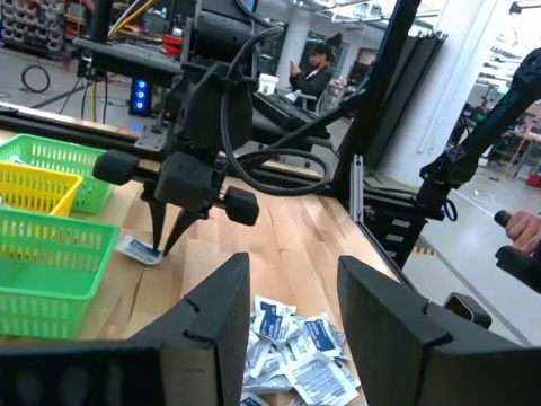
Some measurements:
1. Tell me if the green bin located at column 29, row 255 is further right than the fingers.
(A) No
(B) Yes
(A) No
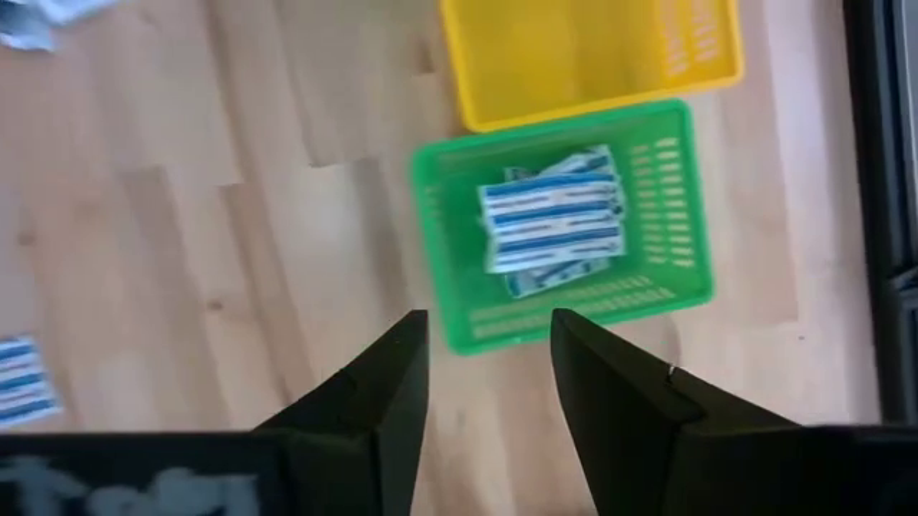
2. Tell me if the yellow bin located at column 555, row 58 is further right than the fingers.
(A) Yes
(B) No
(A) Yes
